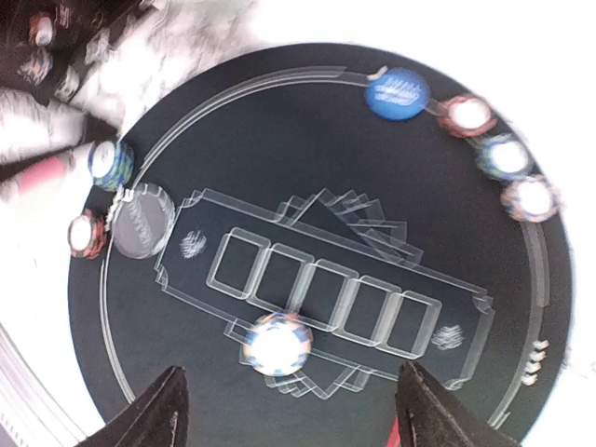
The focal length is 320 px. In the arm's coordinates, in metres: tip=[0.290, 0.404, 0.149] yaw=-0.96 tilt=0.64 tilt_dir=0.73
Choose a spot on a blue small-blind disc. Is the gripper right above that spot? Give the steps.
Blue small-blind disc: pixel (398, 95)
Spot straight below the gripper: (307, 326)
Gap right in the picture ≈ 0.086 m
Gap up in the picture ≈ 0.194 m
Picture right, in the arm's axes = (cos(yaw), sin(yaw)) = (cos(-0.96), sin(-0.96)) = (0.574, -0.819)
Picture up, in the arm's axes = (-sin(yaw), cos(yaw)) = (0.819, 0.574)
Move = gap right × picture right + gap up × picture up = 0.086 × (0.574, -0.819) + 0.194 × (0.819, 0.574) = (0.208, 0.041) m
Goal = tip + move = (0.290, 0.404) + (0.208, 0.041) = (0.498, 0.445) m
Distance to move = √(0.208² + 0.041²) = 0.212 m
Lined up (within 0.02 m)? 0.212 ≥ 0.02, so no
